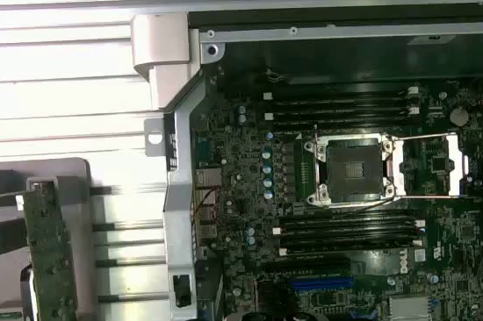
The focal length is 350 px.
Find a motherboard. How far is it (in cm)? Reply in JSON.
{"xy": [340, 192], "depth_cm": 36.1}
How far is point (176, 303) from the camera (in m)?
0.210
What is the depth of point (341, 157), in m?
0.359
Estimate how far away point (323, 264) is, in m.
0.360
